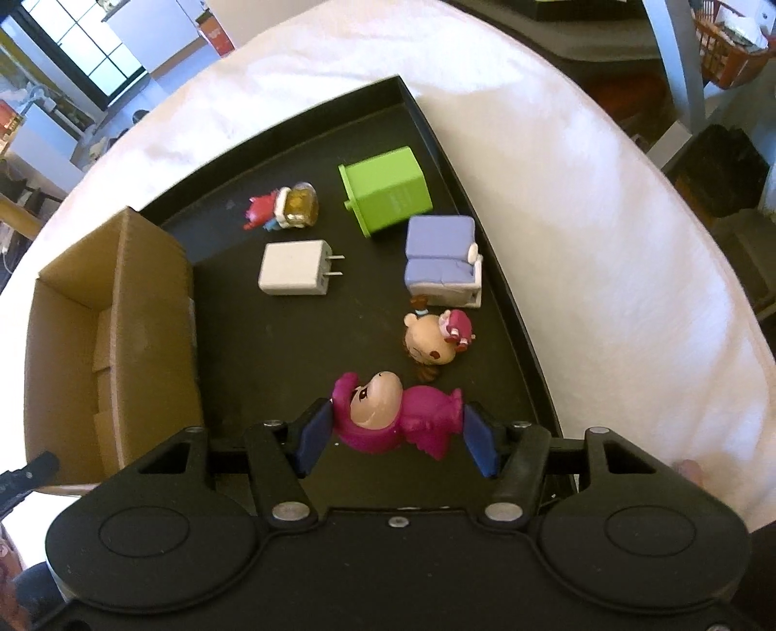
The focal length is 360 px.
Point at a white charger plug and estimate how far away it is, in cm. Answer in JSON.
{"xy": [296, 267], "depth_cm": 22.7}
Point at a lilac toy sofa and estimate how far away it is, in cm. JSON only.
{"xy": [441, 262], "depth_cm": 18.5}
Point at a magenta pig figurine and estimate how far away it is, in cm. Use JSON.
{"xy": [392, 414], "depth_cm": 12.6}
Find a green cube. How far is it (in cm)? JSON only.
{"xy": [385, 190], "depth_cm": 20.1}
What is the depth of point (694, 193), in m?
0.410
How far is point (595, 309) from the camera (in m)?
0.186
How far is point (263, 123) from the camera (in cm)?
33.2
